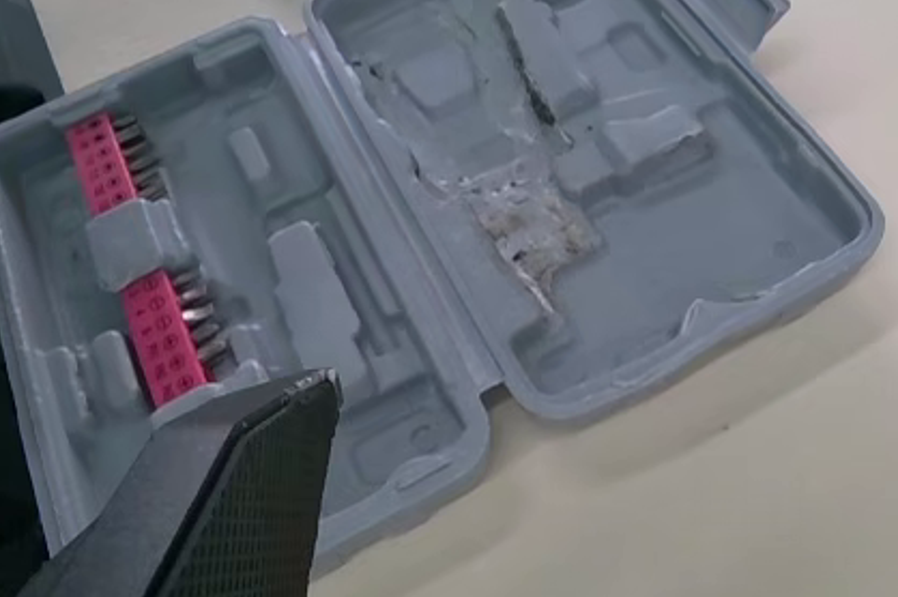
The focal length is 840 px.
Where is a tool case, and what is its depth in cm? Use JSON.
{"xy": [520, 170], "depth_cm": 28.2}
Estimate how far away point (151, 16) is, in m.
0.349
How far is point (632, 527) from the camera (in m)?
0.231
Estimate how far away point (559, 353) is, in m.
0.246
